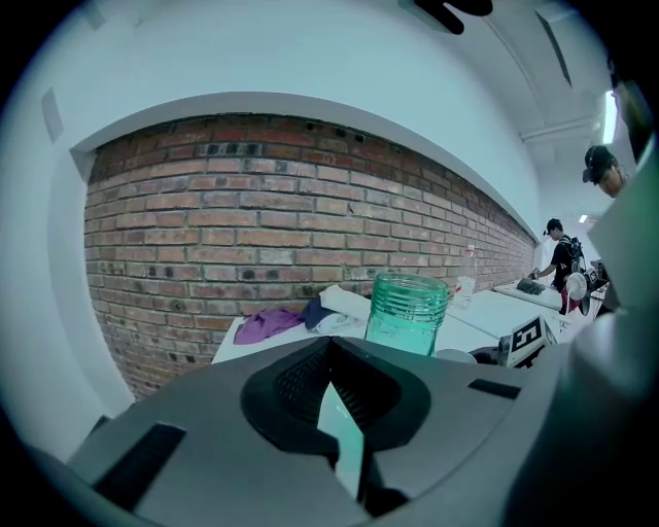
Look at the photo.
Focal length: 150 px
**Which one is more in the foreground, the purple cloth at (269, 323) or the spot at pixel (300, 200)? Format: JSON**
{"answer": "purple cloth at (269, 323)"}

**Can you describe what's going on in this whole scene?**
A gripper faces a white table holding a greenish clear jar, a clear bottle and some crumpled cloths, with a recessed brick wall behind. On the right, people in dark caps can be seen in the background, one of them standing by the tables.

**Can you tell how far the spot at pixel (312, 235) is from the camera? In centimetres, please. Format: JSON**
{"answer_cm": 50.5}

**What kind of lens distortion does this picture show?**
Wide fisheye distortion with dark corners

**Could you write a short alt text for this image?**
A gripper's fisheye view of a white table with a glass jar and cloths beside a brick wall.

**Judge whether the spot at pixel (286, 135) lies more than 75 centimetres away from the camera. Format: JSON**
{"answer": false}

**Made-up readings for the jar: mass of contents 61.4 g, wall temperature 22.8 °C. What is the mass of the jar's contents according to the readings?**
The mass of the jar's contents is given as 61.4 g.

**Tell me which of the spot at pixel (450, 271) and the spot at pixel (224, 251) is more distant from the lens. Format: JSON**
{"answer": "spot at pixel (450, 271)"}

